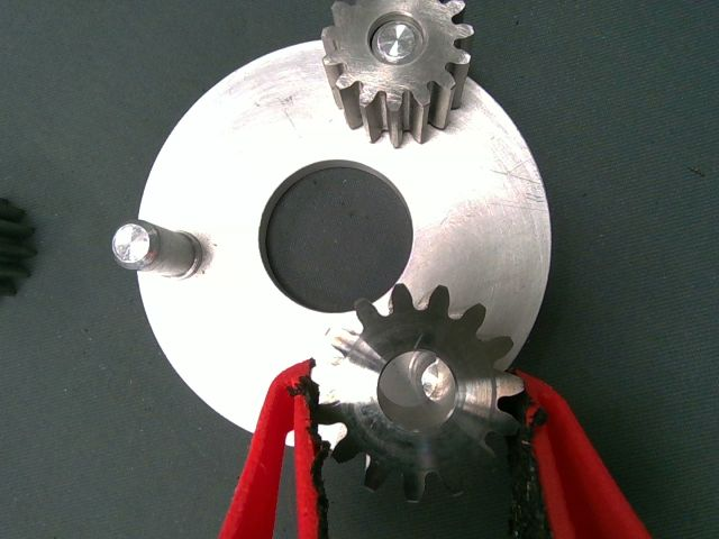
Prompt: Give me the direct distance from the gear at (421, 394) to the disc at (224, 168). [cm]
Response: Approx. 10.2cm

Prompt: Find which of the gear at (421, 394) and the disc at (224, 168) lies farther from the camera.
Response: The disc

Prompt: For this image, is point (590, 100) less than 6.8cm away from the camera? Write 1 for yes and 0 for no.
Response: 0

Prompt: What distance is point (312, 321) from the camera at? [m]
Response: Approx. 0.138m

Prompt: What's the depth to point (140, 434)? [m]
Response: Approx. 0.146m

